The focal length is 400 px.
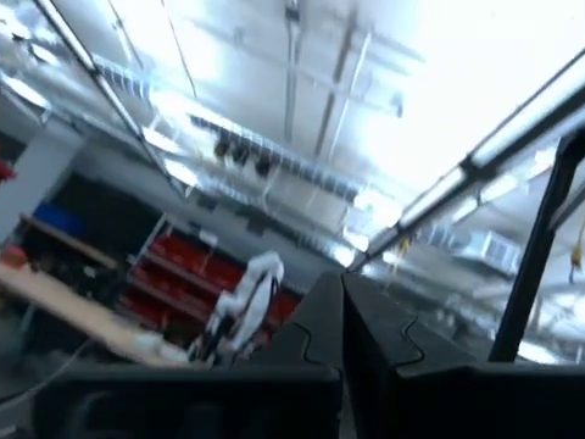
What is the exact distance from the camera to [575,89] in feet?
4.372

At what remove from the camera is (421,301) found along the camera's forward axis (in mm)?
4550

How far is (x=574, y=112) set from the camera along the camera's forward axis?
1.380 metres

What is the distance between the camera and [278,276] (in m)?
2.577

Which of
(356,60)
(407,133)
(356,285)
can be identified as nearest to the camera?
(356,285)

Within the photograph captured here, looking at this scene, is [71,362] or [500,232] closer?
[71,362]

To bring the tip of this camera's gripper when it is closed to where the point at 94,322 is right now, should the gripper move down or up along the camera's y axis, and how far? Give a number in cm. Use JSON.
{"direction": "down", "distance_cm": 60.8}

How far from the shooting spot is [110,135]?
4984 millimetres

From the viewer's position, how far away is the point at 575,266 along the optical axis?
3.061 meters

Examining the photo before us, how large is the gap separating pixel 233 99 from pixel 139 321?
229.0 cm

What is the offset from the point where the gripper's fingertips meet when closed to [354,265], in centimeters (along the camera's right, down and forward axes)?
(71.2, 51.7, 451.4)

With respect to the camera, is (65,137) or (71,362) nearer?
(71,362)

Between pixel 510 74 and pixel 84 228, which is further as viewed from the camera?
pixel 84 228

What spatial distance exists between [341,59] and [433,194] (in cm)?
112.0

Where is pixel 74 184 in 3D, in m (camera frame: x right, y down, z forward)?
(-2.493, -0.398, 4.577)

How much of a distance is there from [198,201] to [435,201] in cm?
303.5

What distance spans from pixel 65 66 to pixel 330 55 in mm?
3101

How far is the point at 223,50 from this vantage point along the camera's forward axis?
323.1 centimetres

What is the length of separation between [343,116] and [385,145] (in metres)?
0.436

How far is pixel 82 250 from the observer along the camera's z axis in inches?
141.96

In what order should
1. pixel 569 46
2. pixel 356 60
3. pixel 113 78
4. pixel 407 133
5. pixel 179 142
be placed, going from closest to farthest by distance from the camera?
pixel 569 46 < pixel 356 60 < pixel 407 133 < pixel 113 78 < pixel 179 142

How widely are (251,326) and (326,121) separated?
1.838 m

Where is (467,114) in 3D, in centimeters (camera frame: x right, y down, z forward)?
(116.6, -70.3, 259.3)

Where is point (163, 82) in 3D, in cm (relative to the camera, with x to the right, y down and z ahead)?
(-128.9, -137.7, 399.9)

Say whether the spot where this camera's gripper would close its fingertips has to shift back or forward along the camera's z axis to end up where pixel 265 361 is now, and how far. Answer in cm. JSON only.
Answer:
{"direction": "back", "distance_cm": 5.1}

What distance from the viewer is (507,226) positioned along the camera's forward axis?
11.589 feet

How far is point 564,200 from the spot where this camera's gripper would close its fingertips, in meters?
0.950
